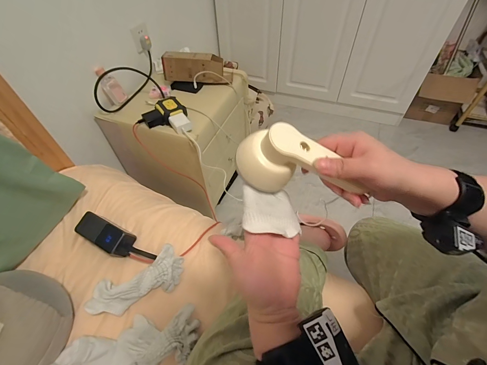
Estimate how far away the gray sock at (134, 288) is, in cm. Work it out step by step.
Edge pixels: (87, 312), (183, 258)
Physical span ≈ 21.4 cm
Span in the image = √((183 - 87)² + (312 - 258)²) = 110 px
Focal length ≈ 250 px
Distance from the camera = focal length · physical span / span in the image = 250 · 21.4 / 110 = 48.6 cm
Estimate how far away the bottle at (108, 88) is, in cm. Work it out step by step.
Edge pixels: (97, 67), (121, 103)
Physical span ≈ 15.6 cm
Span in the image = √((121 - 97)² + (103 - 67)²) = 43 px
Distance from the camera = focal length · physical span / span in the image = 250 · 15.6 / 43 = 90.7 cm
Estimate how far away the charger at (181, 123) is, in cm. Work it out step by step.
Edge pixels: (170, 126), (190, 120)
Physical span ≈ 6.4 cm
Span in the image = √((190 - 170)² + (126 - 120)²) = 21 px
Distance from the camera = focal length · physical span / span in the image = 250 · 6.4 / 21 = 76.2 cm
